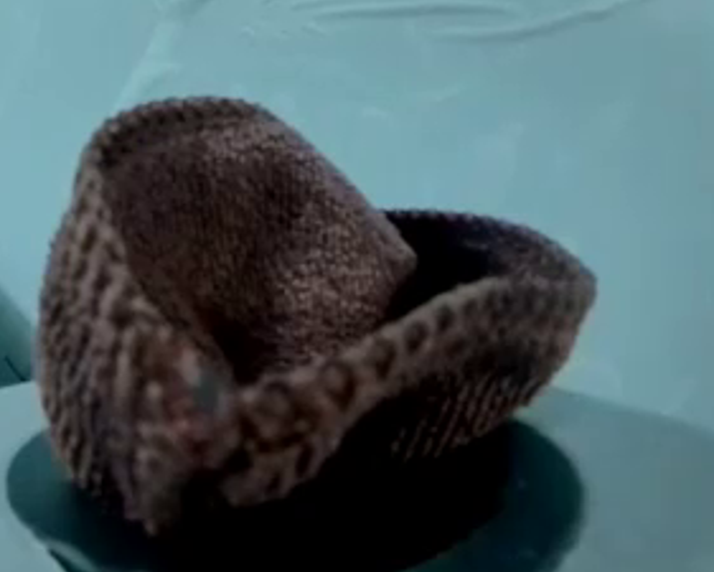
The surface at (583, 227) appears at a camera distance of 11.3 centimetres.
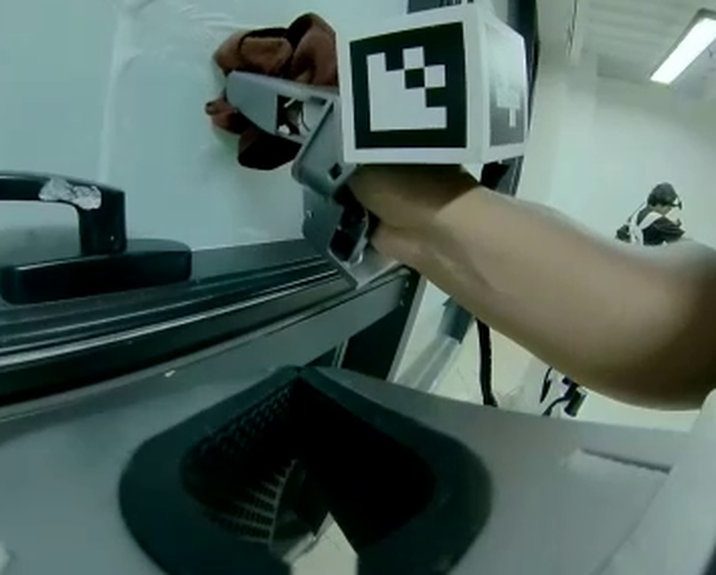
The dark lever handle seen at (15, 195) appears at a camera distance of 8.2 centimetres.
